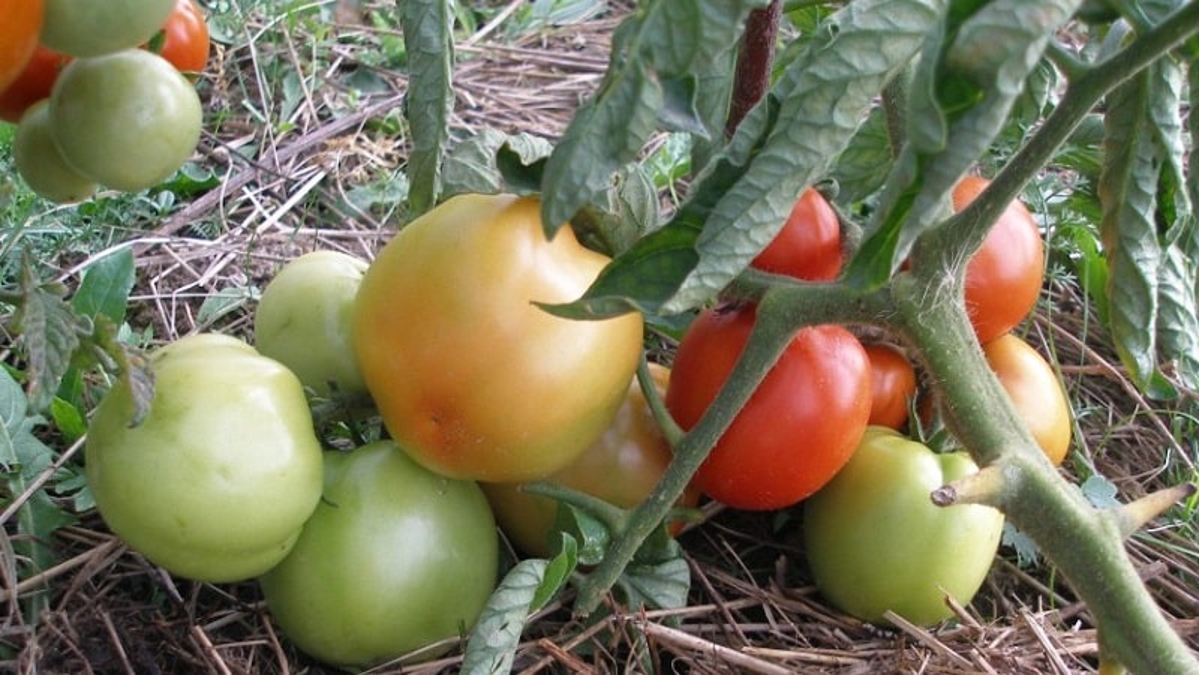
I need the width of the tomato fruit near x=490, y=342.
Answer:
8.0cm.
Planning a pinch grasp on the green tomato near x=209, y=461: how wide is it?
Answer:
6.6cm.
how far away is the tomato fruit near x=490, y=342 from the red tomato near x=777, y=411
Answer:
9.6cm.
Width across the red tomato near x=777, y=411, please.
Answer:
6.1cm.
